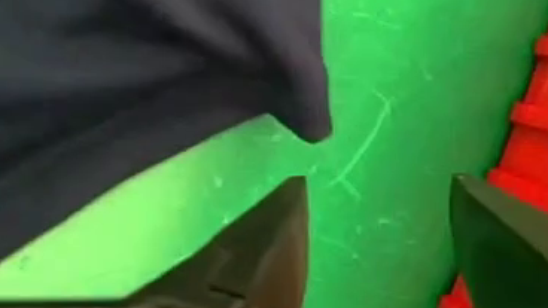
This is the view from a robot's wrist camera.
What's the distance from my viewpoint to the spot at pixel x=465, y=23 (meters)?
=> The depth is 0.177 meters.
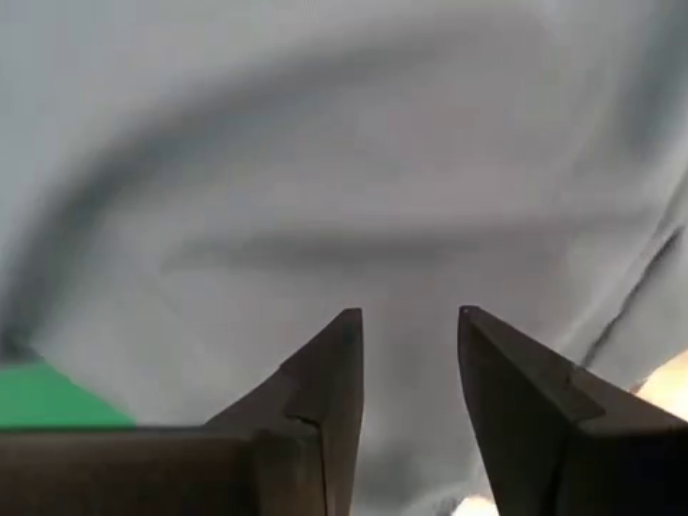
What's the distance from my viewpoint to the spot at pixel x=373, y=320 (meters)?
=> The depth is 0.221 meters.
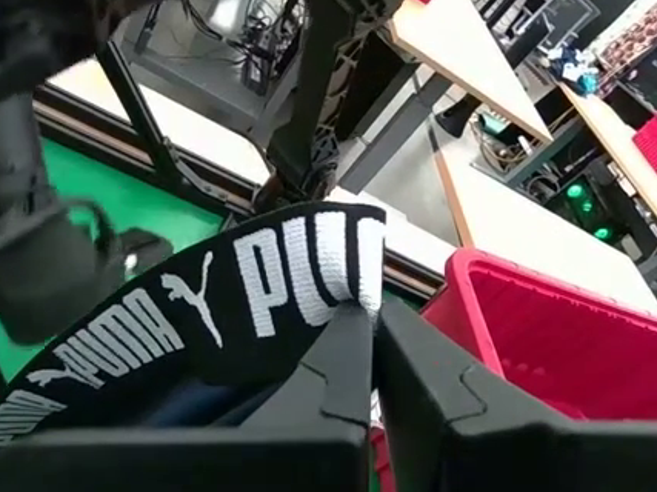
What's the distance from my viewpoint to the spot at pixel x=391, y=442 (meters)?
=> The depth is 0.086 meters.
